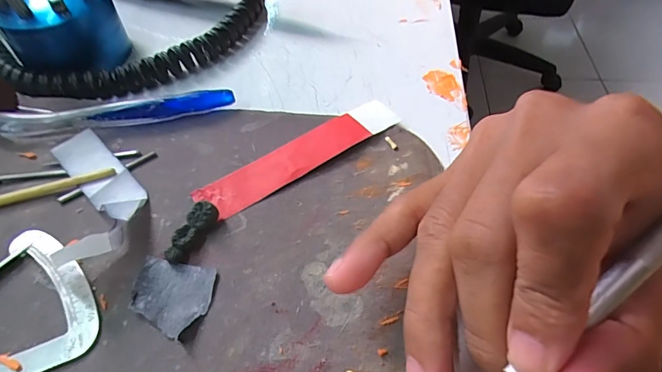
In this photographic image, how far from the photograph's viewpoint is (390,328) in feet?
0.470

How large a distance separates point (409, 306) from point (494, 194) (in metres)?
0.041

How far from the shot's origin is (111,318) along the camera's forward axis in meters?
0.148

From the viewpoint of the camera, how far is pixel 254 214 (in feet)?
0.574

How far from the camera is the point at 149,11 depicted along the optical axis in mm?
291

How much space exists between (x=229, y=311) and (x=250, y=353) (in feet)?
0.056

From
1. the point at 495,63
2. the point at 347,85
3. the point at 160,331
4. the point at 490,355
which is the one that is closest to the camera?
the point at 490,355

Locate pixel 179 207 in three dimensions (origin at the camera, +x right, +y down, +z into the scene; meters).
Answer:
(-0.064, 0.009, 0.178)

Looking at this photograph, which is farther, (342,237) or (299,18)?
(299,18)

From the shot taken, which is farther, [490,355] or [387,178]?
[387,178]

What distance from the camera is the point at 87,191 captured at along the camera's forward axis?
0.182 meters

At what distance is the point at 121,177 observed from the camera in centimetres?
18.8

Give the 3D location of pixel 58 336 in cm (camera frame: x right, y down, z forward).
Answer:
(-9.3, 5.1, 14.3)

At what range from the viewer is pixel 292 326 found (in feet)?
0.475

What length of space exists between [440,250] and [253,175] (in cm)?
9.3

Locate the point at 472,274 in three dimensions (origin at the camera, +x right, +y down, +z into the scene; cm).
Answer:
(3.8, 2.4, 11.4)

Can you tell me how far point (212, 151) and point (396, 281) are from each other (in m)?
0.105

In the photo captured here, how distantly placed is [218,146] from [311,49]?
9.1 cm

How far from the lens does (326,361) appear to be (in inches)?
5.40

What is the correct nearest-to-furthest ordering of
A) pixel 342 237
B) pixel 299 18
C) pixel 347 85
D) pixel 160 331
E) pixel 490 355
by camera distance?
pixel 490 355
pixel 160 331
pixel 342 237
pixel 347 85
pixel 299 18

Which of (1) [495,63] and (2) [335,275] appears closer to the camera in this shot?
(2) [335,275]

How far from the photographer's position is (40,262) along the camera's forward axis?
0.161 m
